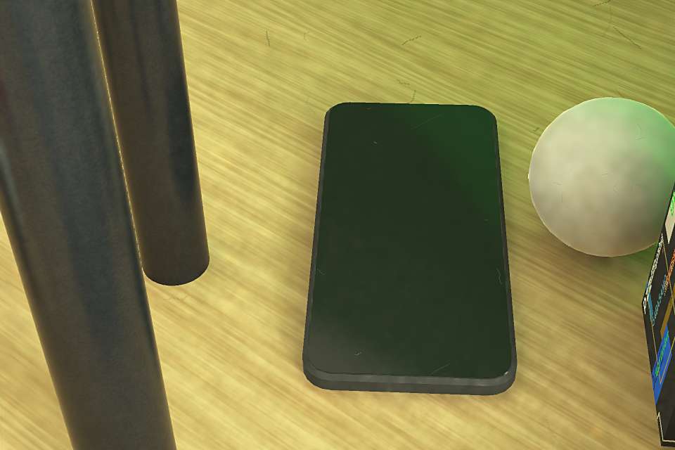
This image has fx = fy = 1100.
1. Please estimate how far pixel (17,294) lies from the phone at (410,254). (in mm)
approx 141 millimetres
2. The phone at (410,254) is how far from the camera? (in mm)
Estimated at 395 millimetres.
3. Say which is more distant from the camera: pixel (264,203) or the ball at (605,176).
Pixel (264,203) is deeper.
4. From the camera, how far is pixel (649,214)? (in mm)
I'd say 370 millimetres.
